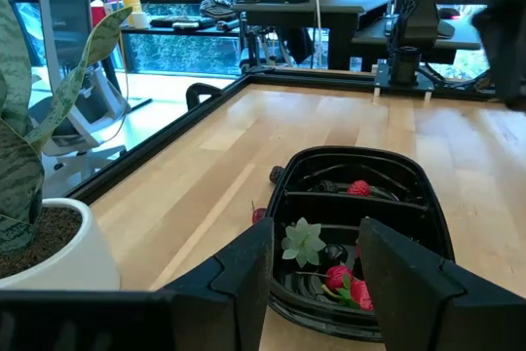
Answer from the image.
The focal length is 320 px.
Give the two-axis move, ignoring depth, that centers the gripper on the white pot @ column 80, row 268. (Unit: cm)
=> 15.6 centimetres left; 7.9 centimetres down
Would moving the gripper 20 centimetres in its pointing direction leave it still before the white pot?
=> no
